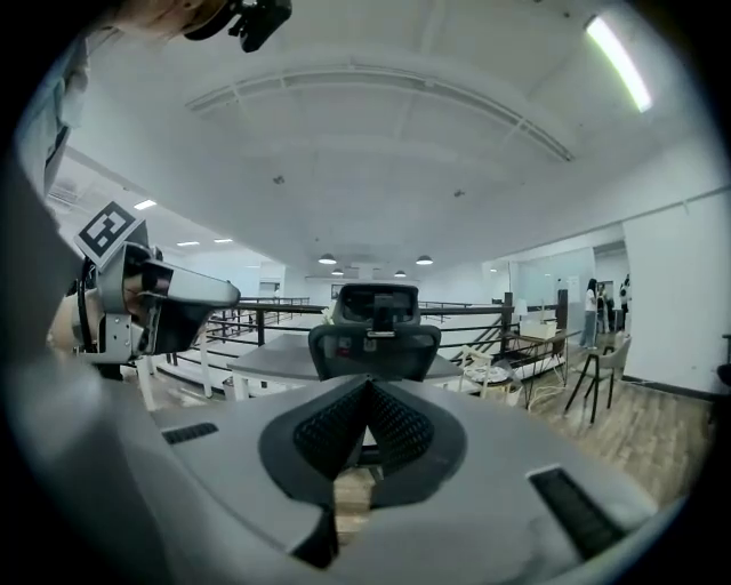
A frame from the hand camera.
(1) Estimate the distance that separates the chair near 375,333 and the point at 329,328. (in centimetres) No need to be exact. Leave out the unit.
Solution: 16
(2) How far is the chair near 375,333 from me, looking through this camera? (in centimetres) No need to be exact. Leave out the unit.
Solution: 56
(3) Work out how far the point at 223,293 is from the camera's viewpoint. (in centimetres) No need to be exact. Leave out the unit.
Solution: 15
